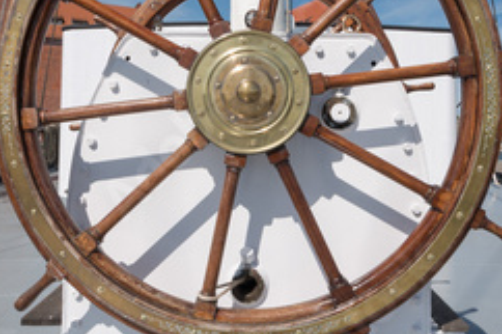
- How far away does the brass wheel rim at x=276, y=318 sit from the point where this was shot? Answer in a sentence.
- That's 2.02 metres.
- the depth at the ship's steering wheel at x=252, y=94? Answer in a sentence.
- It's about 1.97 metres away.
- i need the depth for the spot at x=359, y=117
Answer in a sentence.
- It's roughly 2.27 metres from the lens.
